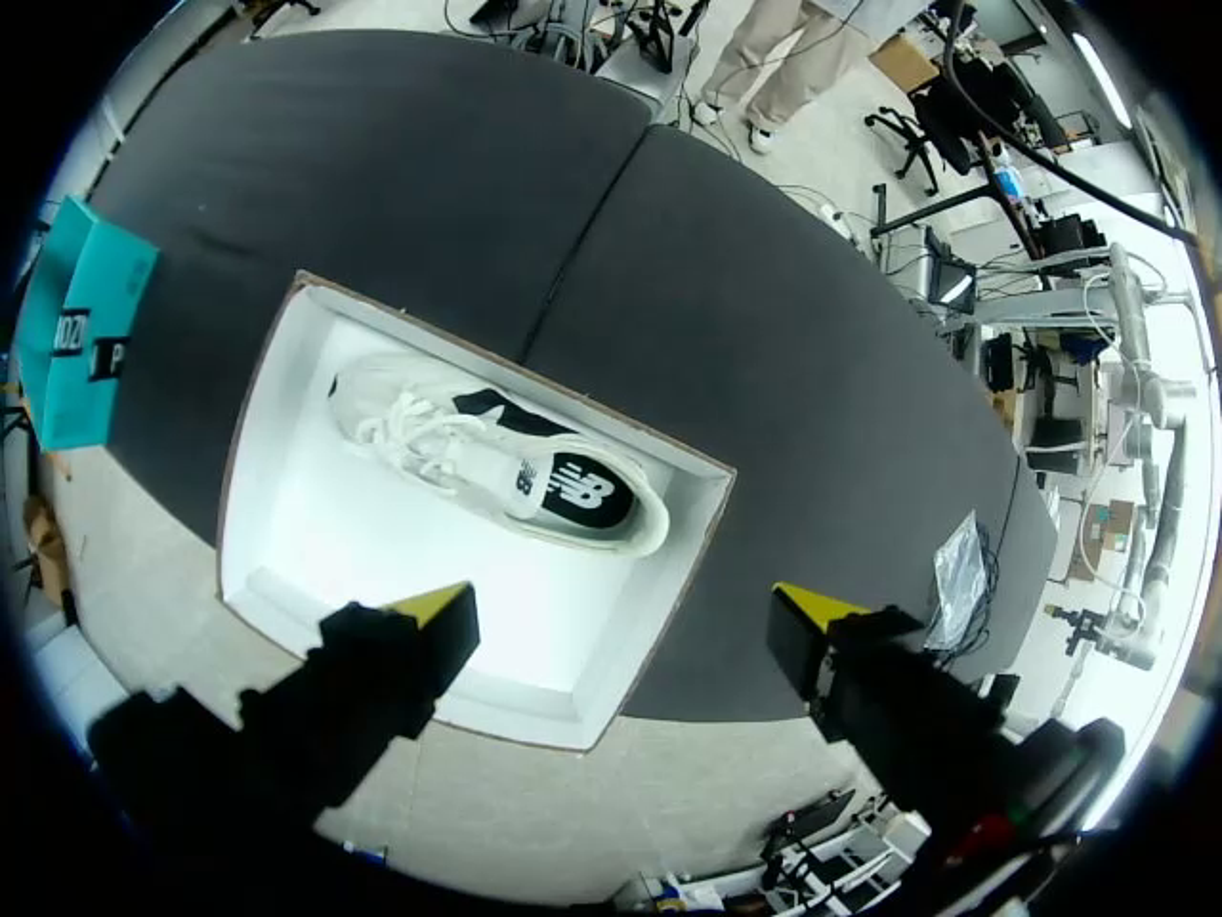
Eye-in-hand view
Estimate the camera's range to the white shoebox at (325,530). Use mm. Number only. 309
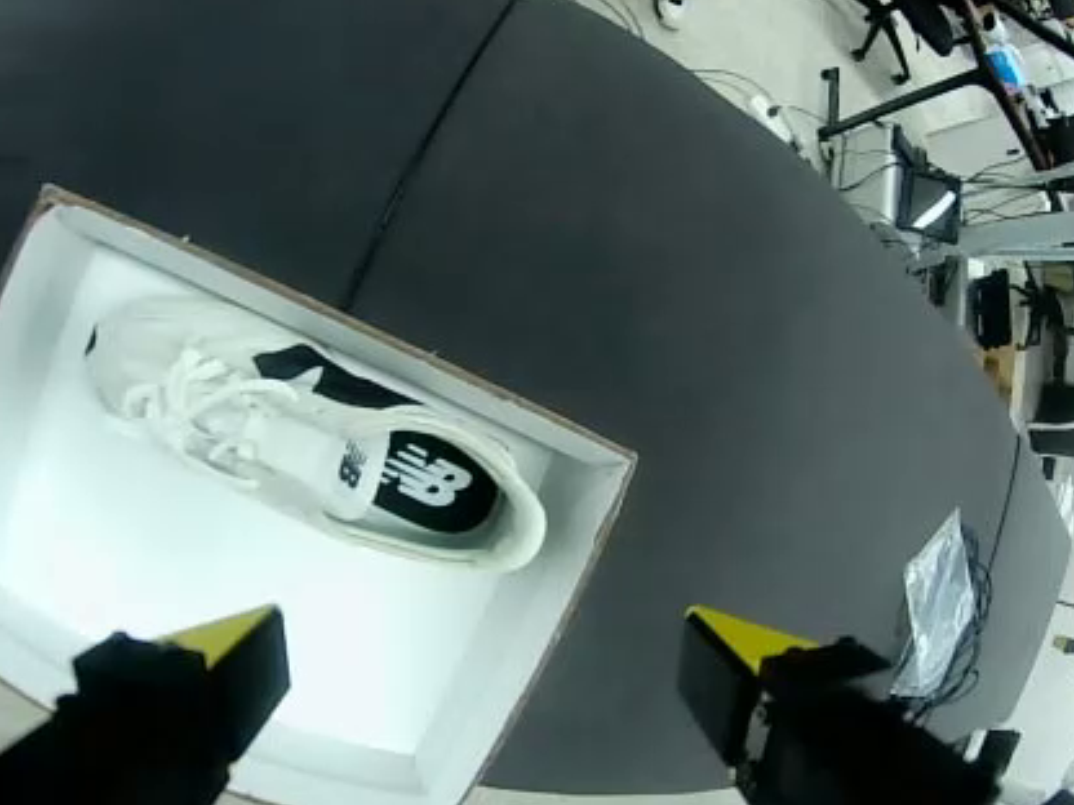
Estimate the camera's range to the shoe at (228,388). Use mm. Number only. 259
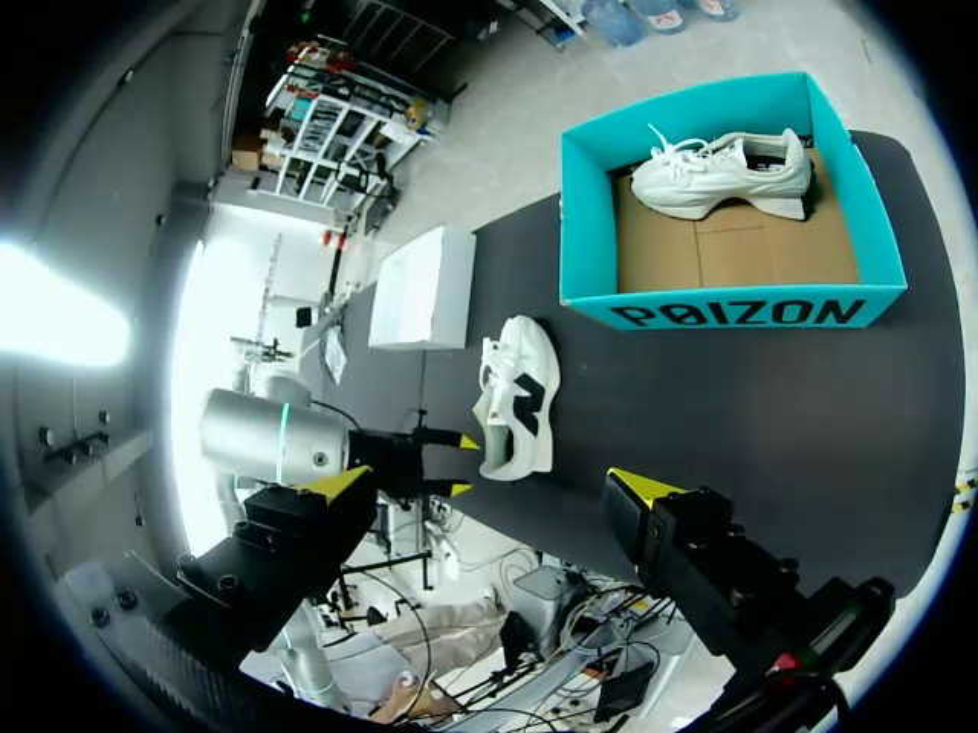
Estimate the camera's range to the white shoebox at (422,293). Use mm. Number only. 926
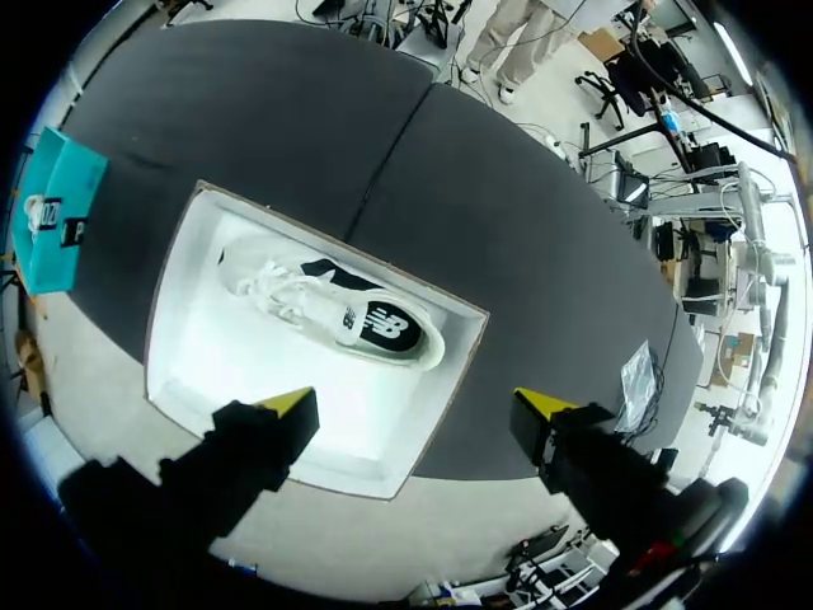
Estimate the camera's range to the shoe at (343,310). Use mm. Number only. 276
